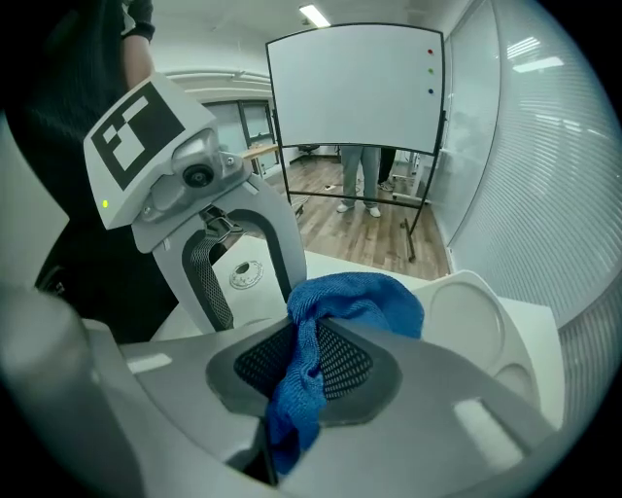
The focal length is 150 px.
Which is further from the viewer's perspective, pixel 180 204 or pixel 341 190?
pixel 341 190

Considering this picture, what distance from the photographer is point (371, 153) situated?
1237 mm

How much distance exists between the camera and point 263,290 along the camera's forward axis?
0.23 metres

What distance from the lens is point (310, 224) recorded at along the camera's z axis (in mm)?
1619

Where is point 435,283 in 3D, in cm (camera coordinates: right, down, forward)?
(12.9, 4.0, 12.1)

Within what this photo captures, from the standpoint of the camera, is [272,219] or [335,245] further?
[335,245]

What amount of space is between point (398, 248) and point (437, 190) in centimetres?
115.8

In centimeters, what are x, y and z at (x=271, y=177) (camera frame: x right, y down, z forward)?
(-82.8, -144.9, 294.6)

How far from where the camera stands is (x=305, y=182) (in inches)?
96.51

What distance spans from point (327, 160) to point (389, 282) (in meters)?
3.92

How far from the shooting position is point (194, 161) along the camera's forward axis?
2.37 inches

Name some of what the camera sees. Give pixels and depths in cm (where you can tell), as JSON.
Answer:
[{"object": "whiteboard", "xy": [355, 88]}, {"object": "blue cloth", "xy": [360, 298], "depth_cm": 10.2}, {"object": "round emblem", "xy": [247, 274], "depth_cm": 25.7}]

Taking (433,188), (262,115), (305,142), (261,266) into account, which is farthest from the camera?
(262,115)

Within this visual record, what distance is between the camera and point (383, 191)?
6.703 ft

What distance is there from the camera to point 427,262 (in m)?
1.10

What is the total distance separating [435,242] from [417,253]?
1.106 ft

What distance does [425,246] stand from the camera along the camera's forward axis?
4.026 feet

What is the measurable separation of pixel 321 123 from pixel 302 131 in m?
0.17
